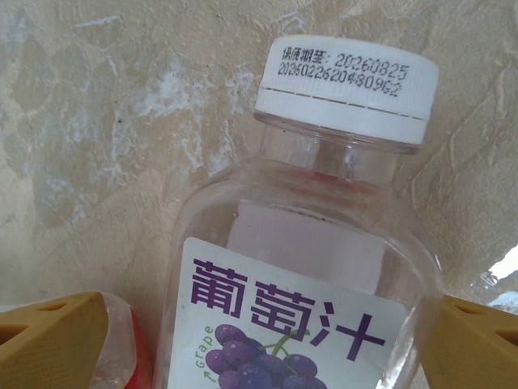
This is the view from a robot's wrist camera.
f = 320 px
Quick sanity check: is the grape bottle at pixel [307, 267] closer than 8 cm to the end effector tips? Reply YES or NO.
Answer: YES
